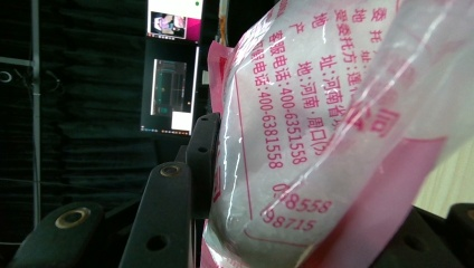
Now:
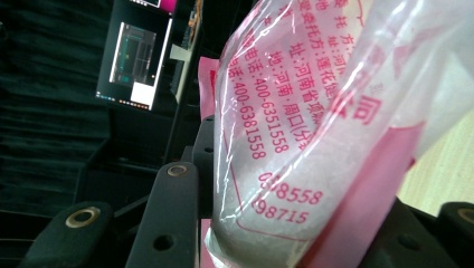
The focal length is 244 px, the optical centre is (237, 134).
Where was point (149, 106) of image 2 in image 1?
[189, 132]
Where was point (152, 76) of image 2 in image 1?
[188, 103]
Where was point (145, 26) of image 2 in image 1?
[176, 58]
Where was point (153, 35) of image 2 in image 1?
[184, 65]
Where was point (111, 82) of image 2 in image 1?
[152, 114]
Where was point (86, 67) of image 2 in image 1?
[129, 105]
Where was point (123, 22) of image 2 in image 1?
[156, 59]
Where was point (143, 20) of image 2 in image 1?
[173, 53]
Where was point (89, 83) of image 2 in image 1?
[134, 118]
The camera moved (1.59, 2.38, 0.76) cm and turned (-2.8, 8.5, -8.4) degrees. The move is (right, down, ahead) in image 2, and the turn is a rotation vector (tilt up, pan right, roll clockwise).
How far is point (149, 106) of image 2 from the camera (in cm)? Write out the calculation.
In image 1: (189, 132)
Lens distortion: small
Without the rotation = (189, 132) rotated by (2.8, -8.5, 8.4) degrees = (152, 110)
Shift in y = 110 - 106 = 4 px, too small to triangulate
Depth ≈ 179.7 cm
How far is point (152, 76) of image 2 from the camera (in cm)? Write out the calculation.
In image 1: (188, 103)
Lens distortion: small
Without the rotation = (188, 103) rotated by (2.8, -8.5, 8.4) degrees = (155, 79)
Shift in x = 155 - 152 = 3 px, too small to triangulate
Depth ≈ 172.9 cm
